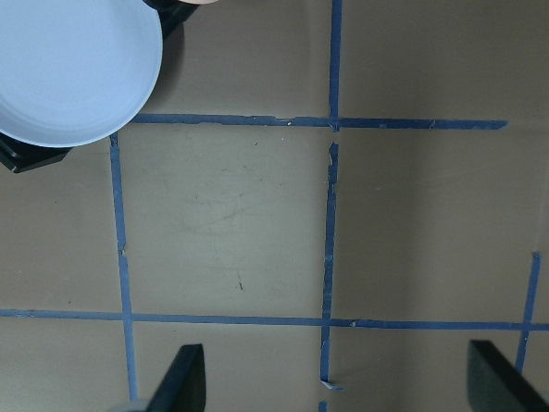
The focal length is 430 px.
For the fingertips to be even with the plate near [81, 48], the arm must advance 29.0 centimeters.
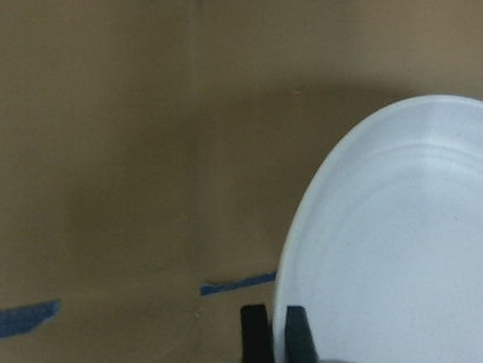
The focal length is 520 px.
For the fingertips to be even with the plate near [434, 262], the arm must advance 5.6 centimeters.
